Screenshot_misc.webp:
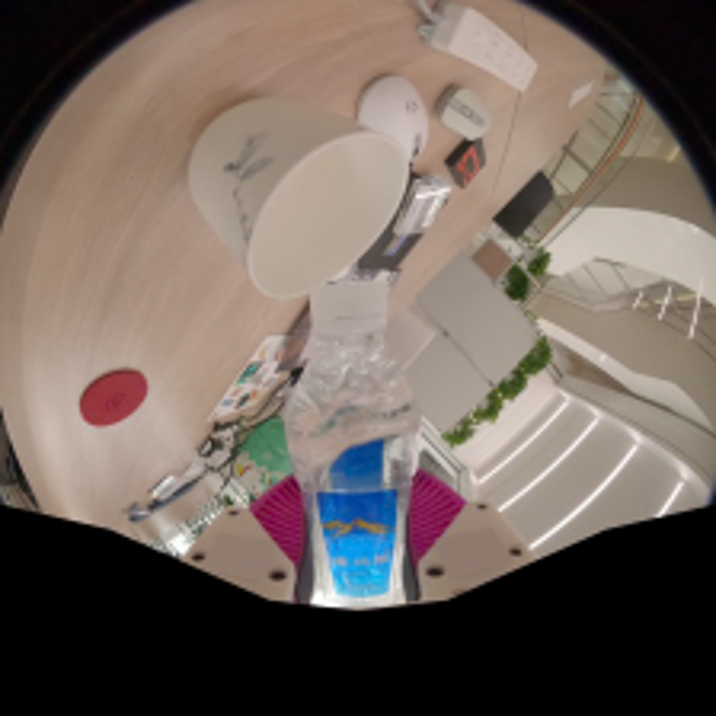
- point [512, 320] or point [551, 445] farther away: point [551, 445]
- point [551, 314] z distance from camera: 5.64 m
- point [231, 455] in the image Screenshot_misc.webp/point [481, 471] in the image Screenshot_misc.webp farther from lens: point [481, 471] in the image Screenshot_misc.webp
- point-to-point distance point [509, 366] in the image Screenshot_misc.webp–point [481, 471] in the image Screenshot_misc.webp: 5.62 m
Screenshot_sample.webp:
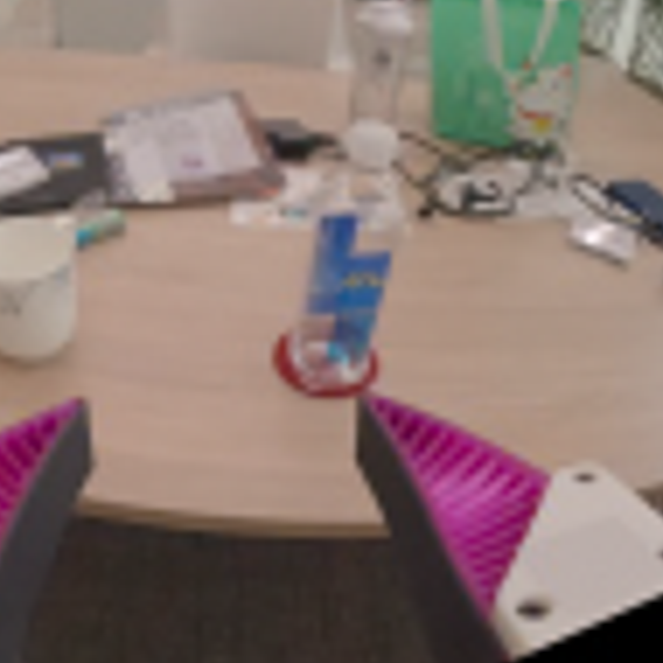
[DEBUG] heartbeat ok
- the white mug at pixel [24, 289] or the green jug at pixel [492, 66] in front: the white mug
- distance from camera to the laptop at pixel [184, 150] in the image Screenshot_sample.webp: 0.76 m
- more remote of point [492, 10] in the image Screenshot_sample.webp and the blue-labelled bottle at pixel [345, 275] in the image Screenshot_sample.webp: point [492, 10] in the image Screenshot_sample.webp
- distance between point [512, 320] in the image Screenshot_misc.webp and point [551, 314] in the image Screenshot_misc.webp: 4.29 m
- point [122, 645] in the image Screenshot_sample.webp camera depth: 0.98 m
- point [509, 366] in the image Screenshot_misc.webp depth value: 2.75 m
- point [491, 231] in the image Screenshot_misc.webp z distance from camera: 2.94 m
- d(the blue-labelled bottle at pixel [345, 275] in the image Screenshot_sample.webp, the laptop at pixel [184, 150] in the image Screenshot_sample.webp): 0.43 m
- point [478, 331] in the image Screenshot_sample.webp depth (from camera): 0.59 m
